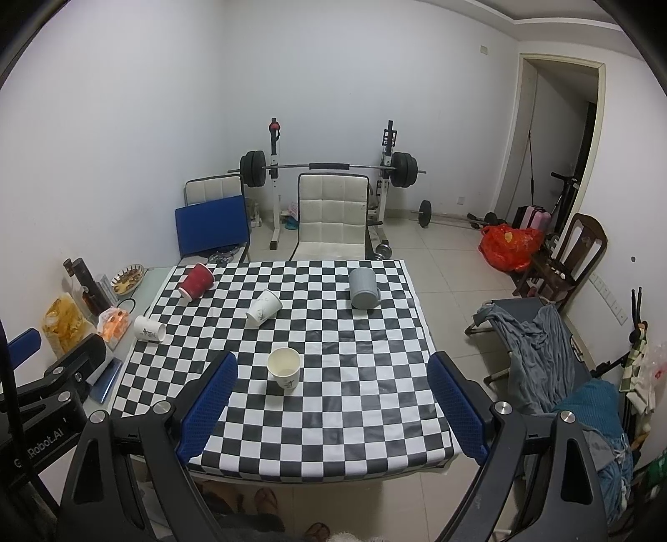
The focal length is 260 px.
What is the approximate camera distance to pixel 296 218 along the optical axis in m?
2.456

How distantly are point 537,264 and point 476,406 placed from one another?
7.094 feet

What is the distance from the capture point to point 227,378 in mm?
102

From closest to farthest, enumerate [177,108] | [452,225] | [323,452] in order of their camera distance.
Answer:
[323,452] → [177,108] → [452,225]

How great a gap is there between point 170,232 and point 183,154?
1.740 ft

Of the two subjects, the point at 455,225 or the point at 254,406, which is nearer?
the point at 254,406

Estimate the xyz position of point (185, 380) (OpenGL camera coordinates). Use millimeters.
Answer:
(-374, -250, -551)

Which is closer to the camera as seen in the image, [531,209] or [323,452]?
[323,452]

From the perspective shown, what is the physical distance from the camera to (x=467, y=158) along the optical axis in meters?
2.309

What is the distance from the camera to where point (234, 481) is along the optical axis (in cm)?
42.3

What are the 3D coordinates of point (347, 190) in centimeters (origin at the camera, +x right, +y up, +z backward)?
(9.0, 51.6, -137.6)

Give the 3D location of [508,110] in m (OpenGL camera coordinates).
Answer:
(1.979, 1.933, -1.866)

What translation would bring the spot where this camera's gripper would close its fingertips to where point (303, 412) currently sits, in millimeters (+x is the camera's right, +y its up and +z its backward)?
(-63, -252, -391)

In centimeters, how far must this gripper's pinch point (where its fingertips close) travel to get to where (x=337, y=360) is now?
52.3

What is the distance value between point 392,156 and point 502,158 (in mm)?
1550

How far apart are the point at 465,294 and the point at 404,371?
1.557 meters

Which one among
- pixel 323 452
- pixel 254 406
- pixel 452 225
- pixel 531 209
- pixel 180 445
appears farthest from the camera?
pixel 452 225

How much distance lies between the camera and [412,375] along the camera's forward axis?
0.594 meters

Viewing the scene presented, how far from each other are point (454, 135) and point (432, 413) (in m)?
2.676

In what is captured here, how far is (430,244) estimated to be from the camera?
239.1 cm

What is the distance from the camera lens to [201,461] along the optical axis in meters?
0.404

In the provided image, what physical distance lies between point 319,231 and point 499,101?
254.4cm

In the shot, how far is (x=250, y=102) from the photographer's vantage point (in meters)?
1.838

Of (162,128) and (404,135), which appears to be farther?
(404,135)

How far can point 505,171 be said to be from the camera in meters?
2.317

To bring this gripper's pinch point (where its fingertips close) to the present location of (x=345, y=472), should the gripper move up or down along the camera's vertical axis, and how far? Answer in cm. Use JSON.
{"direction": "down", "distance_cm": 34.6}

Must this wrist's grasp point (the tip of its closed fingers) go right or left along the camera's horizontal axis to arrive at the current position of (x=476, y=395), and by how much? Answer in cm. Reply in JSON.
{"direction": "right", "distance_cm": 5.4}
